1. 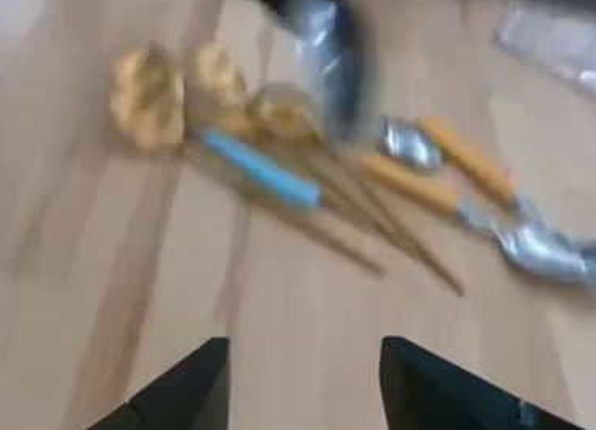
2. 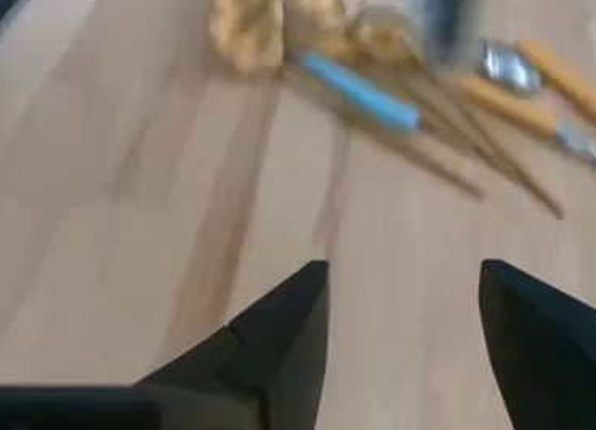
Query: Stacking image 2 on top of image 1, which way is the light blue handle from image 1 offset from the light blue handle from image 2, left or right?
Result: left
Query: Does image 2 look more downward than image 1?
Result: yes
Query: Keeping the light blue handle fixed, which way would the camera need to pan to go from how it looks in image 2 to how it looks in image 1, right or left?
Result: right
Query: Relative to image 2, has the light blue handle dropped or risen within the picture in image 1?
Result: dropped
